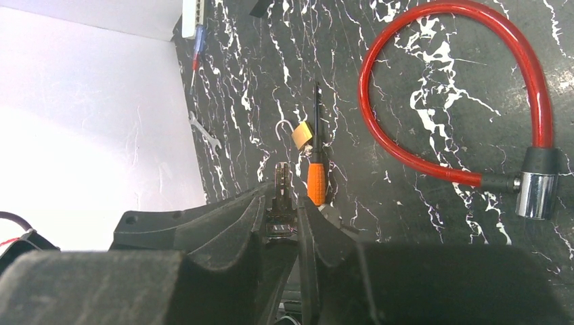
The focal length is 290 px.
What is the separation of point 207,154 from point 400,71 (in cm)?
50.7

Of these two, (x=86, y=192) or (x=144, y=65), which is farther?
(x=144, y=65)

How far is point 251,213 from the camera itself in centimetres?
11.6

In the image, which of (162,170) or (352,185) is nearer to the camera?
(352,185)

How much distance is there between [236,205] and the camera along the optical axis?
0.180 m

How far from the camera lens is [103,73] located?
73.4 cm

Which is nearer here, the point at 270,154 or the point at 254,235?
the point at 254,235

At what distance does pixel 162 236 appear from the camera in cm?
18.9

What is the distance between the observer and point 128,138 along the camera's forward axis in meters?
0.728

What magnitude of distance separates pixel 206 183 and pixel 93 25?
0.500 meters

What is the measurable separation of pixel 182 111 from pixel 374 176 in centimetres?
64.0

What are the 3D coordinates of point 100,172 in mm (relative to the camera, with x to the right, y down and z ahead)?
(-429, 17, 668)

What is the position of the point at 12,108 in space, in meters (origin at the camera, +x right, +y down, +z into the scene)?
(-0.567, -0.117, 0.599)

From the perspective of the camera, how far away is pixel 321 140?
442 millimetres

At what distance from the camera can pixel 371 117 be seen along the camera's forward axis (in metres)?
0.369

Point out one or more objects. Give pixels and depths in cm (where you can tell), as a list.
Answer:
- chrome barrel (538,195): 24.0 cm
- thin black rod (317,127): 43.9 cm
- red cable lock (366,88)
- small silver key (282,181): 14.9 cm

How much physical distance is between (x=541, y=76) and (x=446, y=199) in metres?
0.139

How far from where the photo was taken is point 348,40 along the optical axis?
0.394 metres
